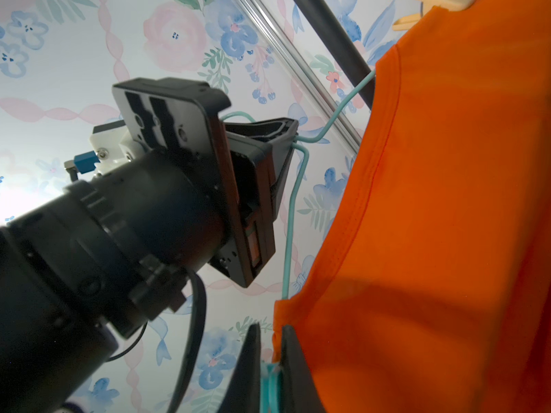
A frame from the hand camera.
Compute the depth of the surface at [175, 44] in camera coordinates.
53.9 cm
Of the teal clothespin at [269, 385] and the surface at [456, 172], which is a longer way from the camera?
The surface at [456, 172]
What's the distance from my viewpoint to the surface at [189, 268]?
9.5 cm
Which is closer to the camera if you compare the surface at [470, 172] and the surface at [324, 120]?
The surface at [470, 172]
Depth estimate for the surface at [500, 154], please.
9.7 cm
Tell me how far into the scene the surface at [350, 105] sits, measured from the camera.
62.6 cm
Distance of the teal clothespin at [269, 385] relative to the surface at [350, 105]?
66.3 cm
